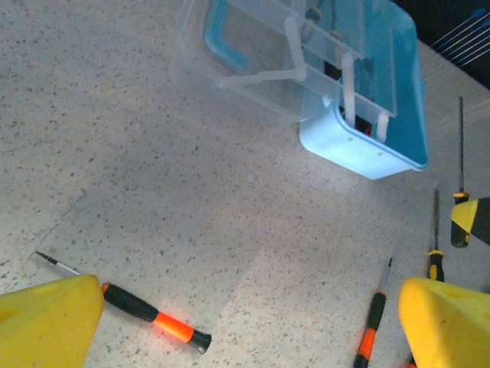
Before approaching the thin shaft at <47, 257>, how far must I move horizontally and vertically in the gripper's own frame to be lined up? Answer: Left by 14.3 cm and down by 6.8 cm
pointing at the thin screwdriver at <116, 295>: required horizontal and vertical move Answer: Left by 9.7 cm and down by 9.8 cm
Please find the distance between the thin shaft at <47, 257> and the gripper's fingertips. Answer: 18.3 cm
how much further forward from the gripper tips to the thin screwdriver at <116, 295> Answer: 8.6 cm
